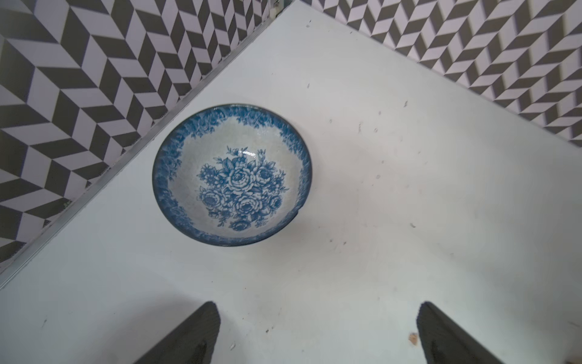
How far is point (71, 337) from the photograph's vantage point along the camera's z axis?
7.23 inches

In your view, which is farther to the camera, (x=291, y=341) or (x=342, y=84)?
(x=342, y=84)

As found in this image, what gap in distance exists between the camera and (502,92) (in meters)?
0.387

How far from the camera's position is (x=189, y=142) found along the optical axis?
246 mm

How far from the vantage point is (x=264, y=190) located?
0.247 meters

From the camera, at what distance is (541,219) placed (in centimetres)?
30.5

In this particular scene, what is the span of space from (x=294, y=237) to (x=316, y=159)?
0.351 ft

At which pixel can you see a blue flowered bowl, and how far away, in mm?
(232, 174), 246 mm

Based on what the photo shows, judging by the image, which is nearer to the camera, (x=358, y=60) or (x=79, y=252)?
(x=79, y=252)

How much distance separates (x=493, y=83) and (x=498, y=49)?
0.058 meters

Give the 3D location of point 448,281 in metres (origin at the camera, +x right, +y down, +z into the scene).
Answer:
(0.177, 0.105, 0.244)

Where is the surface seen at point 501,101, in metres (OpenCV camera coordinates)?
(0.393, -0.160, 0.399)

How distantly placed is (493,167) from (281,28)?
17.92 inches

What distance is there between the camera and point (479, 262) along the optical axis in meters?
0.259

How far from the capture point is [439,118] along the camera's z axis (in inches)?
14.50

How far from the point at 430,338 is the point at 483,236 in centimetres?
27.9

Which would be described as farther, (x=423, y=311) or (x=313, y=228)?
(x=313, y=228)

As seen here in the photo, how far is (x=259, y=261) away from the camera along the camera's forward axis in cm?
22.4
